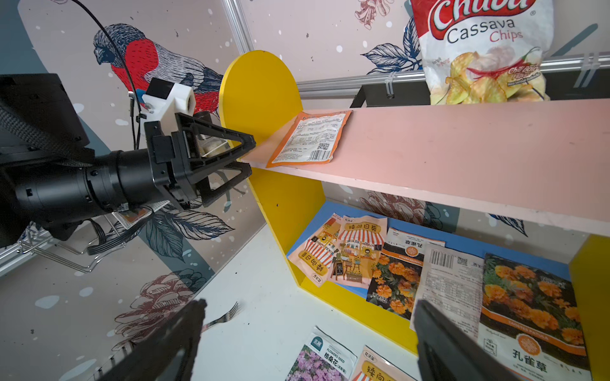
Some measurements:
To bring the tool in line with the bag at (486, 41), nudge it right.
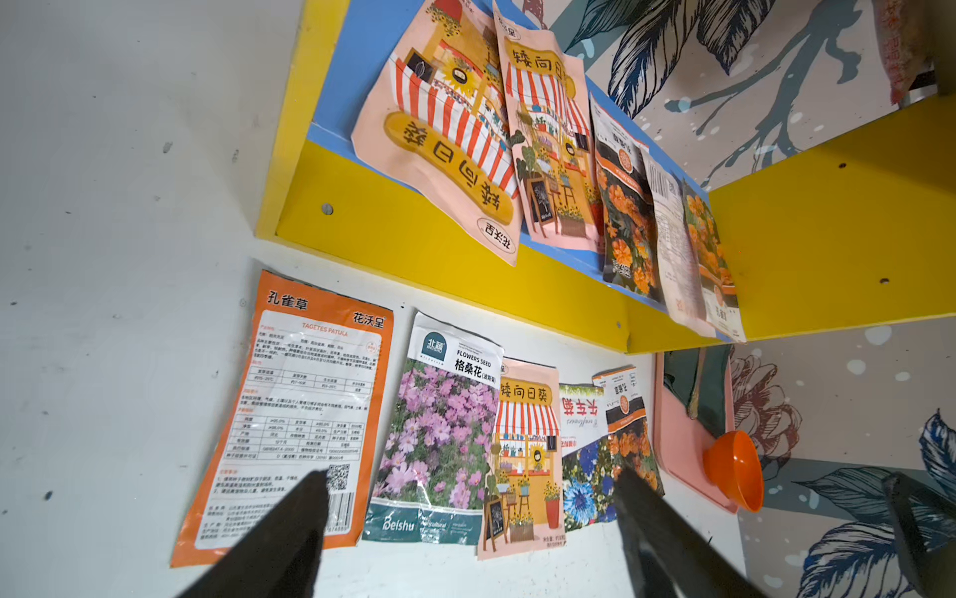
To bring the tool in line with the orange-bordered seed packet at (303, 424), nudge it left.
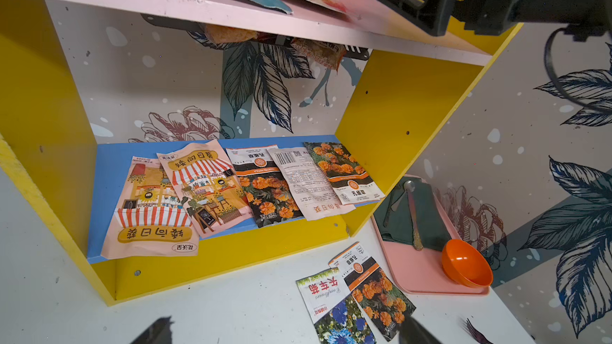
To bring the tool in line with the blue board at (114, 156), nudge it left.
